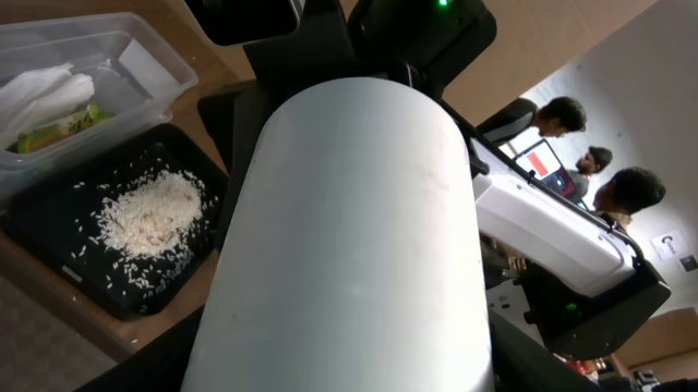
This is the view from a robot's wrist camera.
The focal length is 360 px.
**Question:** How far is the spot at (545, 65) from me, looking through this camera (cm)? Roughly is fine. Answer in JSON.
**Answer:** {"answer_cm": 76}

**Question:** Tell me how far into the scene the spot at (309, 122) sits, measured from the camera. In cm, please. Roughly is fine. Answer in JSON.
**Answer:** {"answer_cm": 9}

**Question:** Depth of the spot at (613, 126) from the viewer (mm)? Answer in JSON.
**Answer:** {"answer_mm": 3100}

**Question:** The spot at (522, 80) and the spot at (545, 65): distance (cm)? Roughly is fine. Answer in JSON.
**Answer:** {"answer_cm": 5}

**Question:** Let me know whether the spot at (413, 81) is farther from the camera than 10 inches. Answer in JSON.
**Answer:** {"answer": false}

